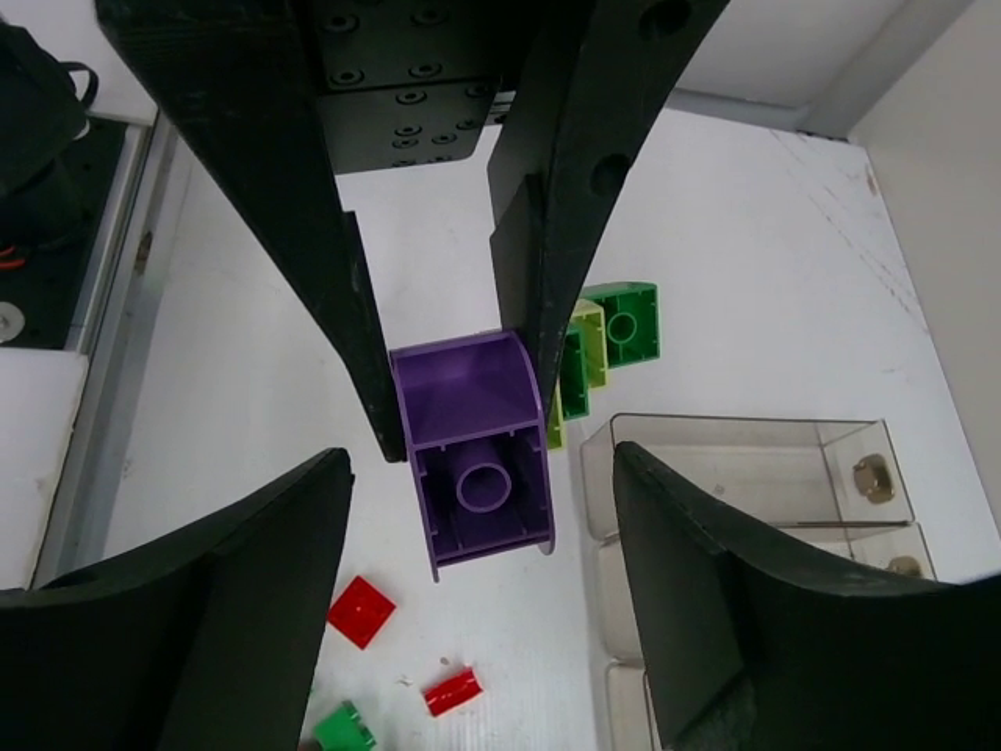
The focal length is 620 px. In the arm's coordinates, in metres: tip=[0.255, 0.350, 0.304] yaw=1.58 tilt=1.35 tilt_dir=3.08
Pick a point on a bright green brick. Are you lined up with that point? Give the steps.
Bright green brick: pixel (588, 313)
Spot straight below the gripper: (480, 461)
Error right in the image ≈ 0.051 m
Error up in the image ≈ 0.076 m
Image right, in the arm's axes = (cos(yaw), sin(yaw)) = (cos(1.58), sin(1.58)) = (-0.009, 1.000)
Image up, in the arm's axes = (-sin(yaw), cos(yaw)) = (-1.000, -0.009)
Move = error right × image right + error up × image up = 0.051 × (-0.009, 1.000) + 0.076 × (-1.000, -0.009) = (-0.076, 0.050) m
Target = tip + move = (0.255, 0.350) + (-0.076, 0.050) = (0.179, 0.400) m
Distance to move = √((-0.076)² + 0.050²) = 0.091 m
Lined up (within 0.02 m)? 0.091 ≥ 0.02, so no
